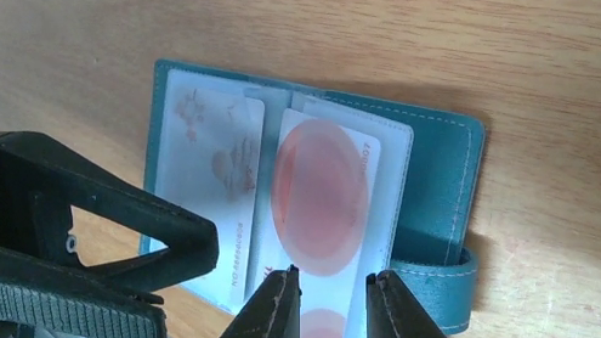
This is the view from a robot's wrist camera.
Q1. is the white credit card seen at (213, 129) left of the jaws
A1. yes

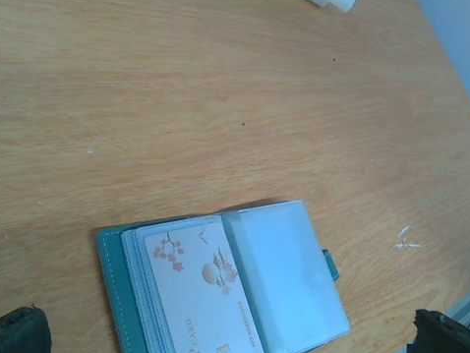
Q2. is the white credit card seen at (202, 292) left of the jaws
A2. yes

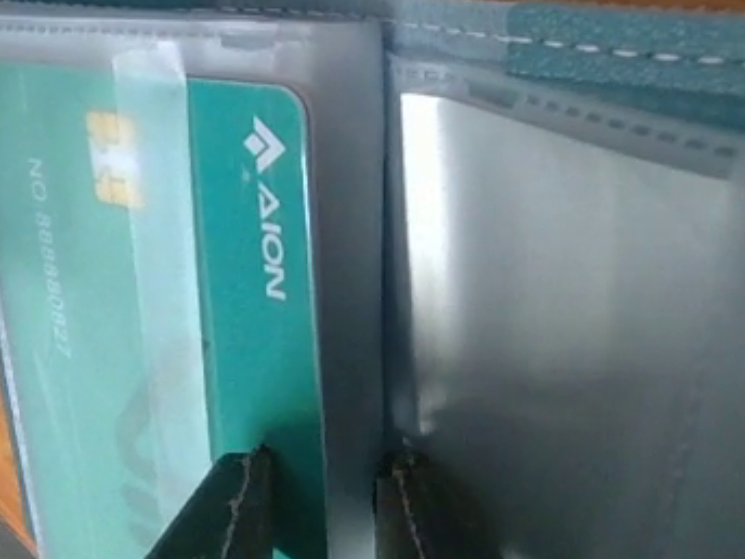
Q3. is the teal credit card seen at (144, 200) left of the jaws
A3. yes

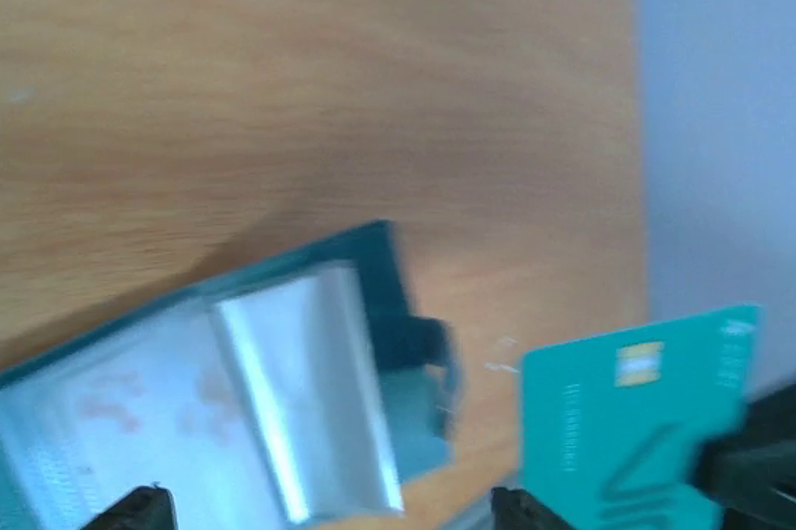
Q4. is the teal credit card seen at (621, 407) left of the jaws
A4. no

